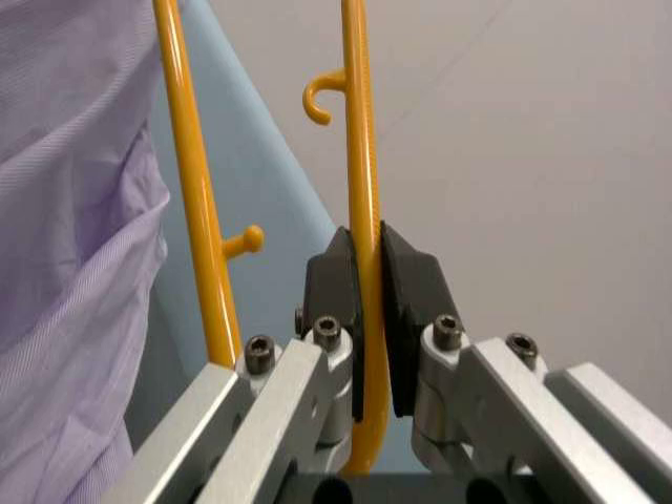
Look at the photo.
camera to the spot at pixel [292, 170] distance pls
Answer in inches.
Around 30.0 in.
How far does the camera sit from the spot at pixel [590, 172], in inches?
Around 26.5 in.
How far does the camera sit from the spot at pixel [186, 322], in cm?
Around 73.4 cm.
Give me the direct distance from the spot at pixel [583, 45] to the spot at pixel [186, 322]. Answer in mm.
Around 952 mm.
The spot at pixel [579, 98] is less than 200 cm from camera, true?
Yep.
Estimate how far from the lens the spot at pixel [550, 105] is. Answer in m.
Around 0.702 m.
